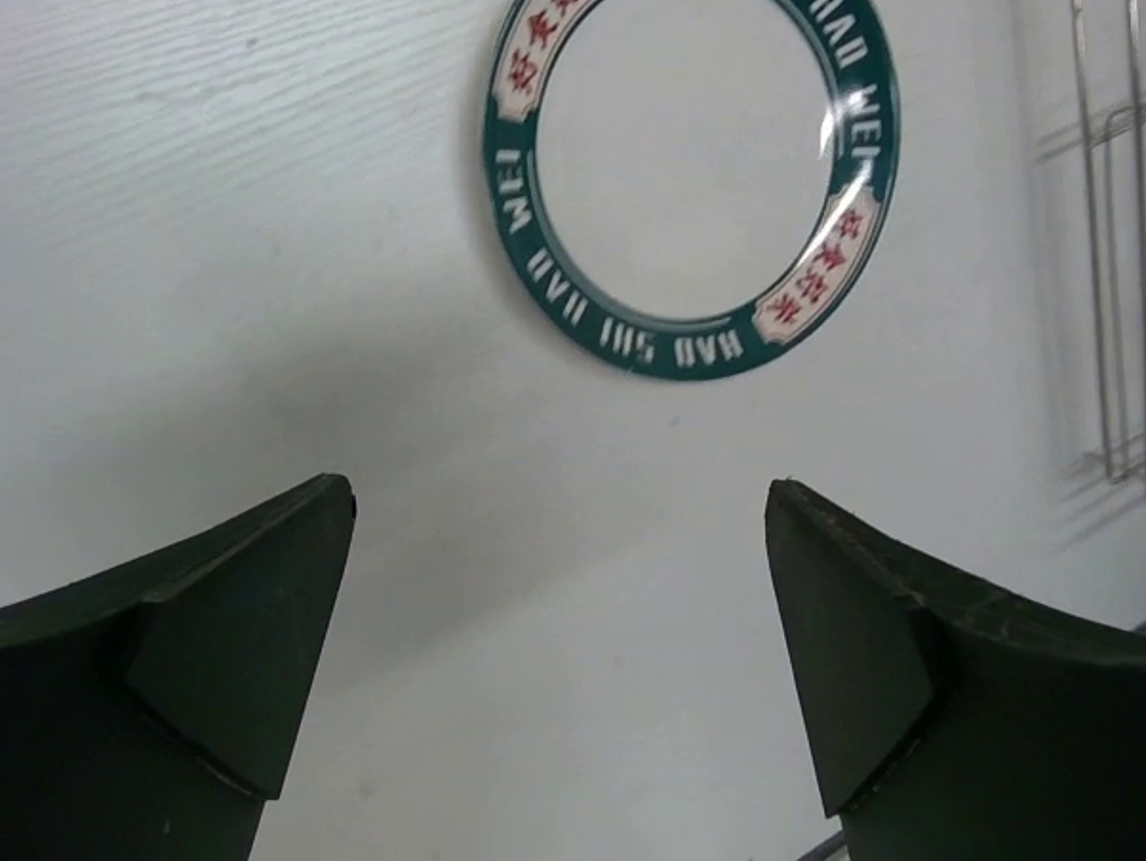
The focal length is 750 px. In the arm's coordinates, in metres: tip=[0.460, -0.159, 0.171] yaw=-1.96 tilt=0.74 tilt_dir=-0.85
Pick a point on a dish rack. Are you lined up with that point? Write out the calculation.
Dish rack: pixel (1131, 145)
Where the gripper would land if lowered straight down: (420, 365)
Offset right in the picture ≈ 0.376 m
Offset up in the picture ≈ 0.097 m
Picture right, in the arm's axes = (cos(yaw), sin(yaw)) = (cos(-1.96), sin(-1.96)) = (-0.379, -0.925)
Picture up, in the arm's axes = (-sin(yaw), cos(yaw)) = (0.925, -0.379)
Move = offset right · picture right + offset up · picture up = 0.376 · (-0.379, -0.925) + 0.097 · (0.925, -0.379) = (-0.053, -0.385) m
Target = tip + move = (0.460, -0.159) + (-0.053, -0.385) = (0.407, -0.544) m
Length of the move = √((-0.053)² + (-0.385)²) = 0.389 m
Lined up (within 0.02 m)? 0.389 ≥ 0.02, so no
